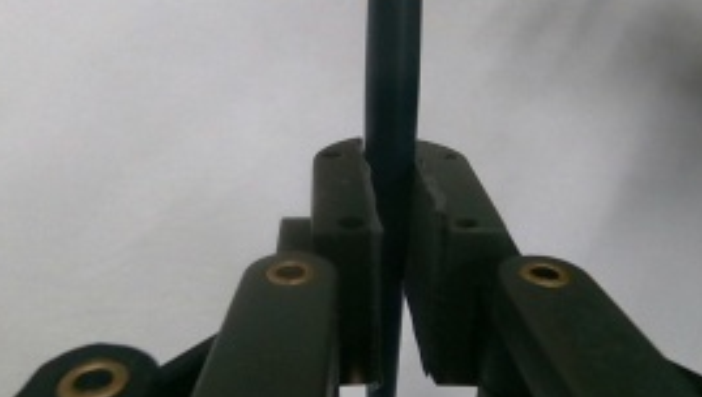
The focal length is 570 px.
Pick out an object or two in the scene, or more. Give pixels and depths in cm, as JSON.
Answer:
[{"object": "shaft", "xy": [392, 126], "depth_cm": 10.5}]

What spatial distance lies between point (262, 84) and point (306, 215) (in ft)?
0.220

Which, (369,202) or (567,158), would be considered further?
(567,158)

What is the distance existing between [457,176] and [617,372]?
0.166ft

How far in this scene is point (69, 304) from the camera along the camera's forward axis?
0.591 feet

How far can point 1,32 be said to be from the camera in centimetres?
24.0

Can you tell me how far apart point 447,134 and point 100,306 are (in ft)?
0.497

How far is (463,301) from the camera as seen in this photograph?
88 mm

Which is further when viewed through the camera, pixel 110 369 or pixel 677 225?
pixel 677 225

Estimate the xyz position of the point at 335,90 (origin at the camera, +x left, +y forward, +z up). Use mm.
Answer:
(7, 250, 47)

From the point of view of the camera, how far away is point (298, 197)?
0.711ft

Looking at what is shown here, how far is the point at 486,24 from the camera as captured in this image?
11.42 inches

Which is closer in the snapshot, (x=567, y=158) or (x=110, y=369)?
(x=110, y=369)

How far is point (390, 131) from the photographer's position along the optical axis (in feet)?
0.344

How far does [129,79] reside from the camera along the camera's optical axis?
0.236 metres

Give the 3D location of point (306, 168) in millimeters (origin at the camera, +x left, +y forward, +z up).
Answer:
(17, 224, 11)

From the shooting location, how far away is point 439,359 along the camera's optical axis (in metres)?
0.090

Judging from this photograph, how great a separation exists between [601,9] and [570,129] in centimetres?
9.8
